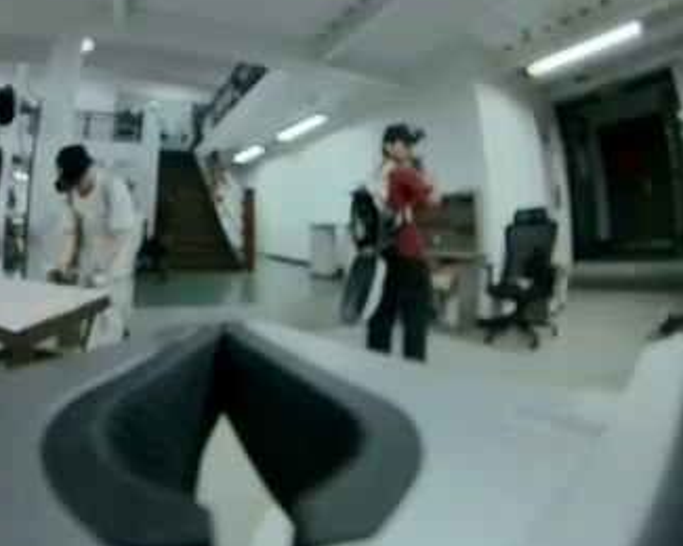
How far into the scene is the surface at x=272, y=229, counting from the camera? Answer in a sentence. Measured from the camera, the surface at x=272, y=229 is 5.08 metres away.
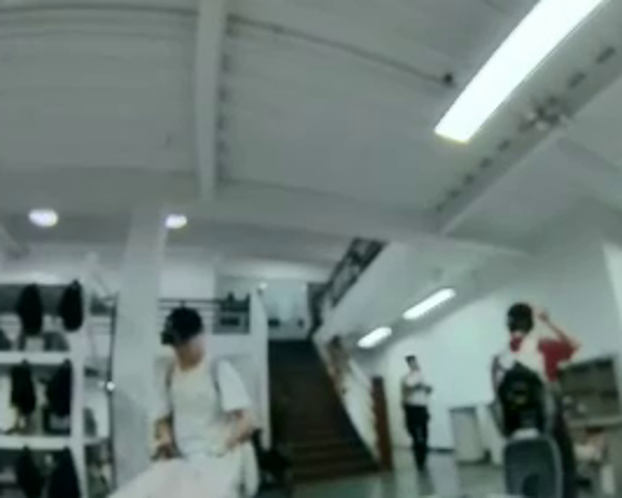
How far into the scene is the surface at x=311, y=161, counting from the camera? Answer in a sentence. Measured from the camera, the surface at x=311, y=161 is 2.71 metres away.
